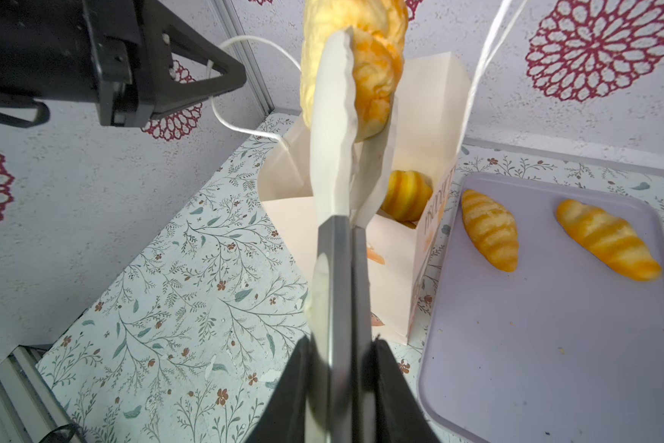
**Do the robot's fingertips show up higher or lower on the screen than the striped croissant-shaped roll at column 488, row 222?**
lower

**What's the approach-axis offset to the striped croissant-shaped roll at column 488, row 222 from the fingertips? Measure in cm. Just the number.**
26.6

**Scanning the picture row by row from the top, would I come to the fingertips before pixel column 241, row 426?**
yes

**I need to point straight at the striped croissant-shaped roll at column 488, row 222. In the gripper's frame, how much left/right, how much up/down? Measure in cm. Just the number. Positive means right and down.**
(21.9, 9.9)

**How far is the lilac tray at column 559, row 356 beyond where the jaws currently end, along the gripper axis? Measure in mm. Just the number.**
136

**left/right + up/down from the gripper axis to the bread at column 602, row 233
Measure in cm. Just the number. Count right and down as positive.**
(36.0, 9.7)

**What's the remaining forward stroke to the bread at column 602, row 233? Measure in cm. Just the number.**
23.3

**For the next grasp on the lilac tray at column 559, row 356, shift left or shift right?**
right

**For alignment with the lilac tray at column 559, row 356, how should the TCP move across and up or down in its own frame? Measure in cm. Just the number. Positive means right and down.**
(26.5, 20.1)

